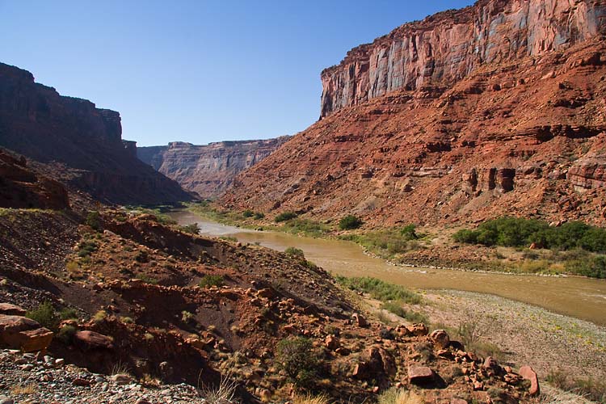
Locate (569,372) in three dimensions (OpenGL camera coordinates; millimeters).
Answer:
(7284, -4676, -10836)

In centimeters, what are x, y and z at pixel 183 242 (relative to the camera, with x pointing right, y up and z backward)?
(-544, -185, -1795)

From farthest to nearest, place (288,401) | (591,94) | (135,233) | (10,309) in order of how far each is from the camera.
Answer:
(591,94), (135,233), (288,401), (10,309)

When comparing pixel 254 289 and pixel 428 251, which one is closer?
pixel 254 289

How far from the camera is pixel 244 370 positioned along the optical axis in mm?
8234

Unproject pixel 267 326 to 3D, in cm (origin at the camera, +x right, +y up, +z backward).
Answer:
(-89, -314, -1004)

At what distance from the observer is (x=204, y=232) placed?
2018 inches

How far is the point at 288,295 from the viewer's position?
46.0 feet

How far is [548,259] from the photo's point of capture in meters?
26.9

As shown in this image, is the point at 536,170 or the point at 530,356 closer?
the point at 530,356

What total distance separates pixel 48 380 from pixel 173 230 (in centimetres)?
1475

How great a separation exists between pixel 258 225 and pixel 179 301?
5163cm

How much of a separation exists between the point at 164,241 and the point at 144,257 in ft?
11.5

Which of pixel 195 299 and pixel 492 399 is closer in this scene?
pixel 492 399

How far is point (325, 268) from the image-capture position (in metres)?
27.6

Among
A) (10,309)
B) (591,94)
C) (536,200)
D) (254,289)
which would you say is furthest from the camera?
(591,94)

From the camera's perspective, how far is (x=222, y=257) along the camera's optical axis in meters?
18.3

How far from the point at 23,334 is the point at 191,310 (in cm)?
501

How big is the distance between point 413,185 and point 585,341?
128 ft

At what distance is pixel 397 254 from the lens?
32406 millimetres

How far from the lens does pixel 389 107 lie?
77.2 m

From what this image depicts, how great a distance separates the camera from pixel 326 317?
1226 cm

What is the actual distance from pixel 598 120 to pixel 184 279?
42996 millimetres
